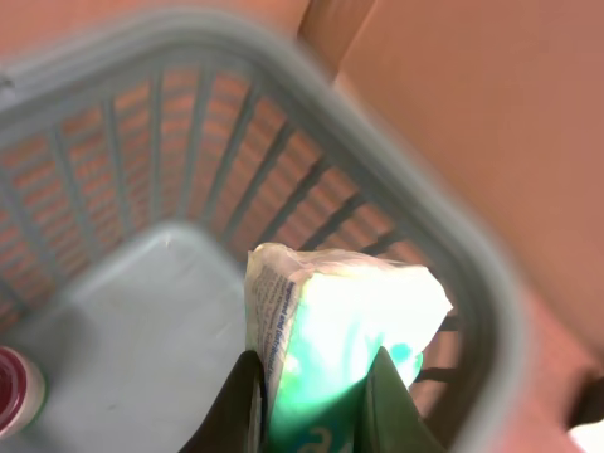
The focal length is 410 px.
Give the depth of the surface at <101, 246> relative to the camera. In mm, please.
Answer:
374mm.
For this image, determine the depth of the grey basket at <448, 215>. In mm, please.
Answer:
Somewhere near 253mm.
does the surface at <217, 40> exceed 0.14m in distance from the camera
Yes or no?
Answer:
Yes.
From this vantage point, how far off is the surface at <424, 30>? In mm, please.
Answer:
It's roughly 567mm from the lens.
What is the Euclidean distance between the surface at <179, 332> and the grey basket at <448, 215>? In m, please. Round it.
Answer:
Roughly 0.29m in a straight line.
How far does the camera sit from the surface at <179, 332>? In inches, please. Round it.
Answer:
Maybe 16in.
